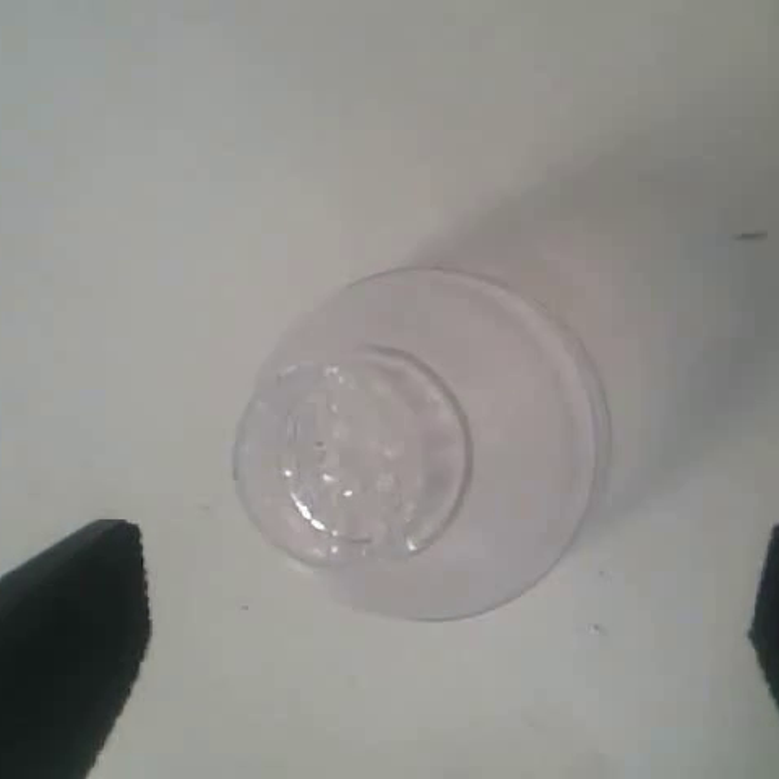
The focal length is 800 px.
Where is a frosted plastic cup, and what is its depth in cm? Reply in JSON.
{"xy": [422, 447], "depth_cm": 21.6}
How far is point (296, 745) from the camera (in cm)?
22.5
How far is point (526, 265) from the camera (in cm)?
21.8
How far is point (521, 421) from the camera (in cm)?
21.3
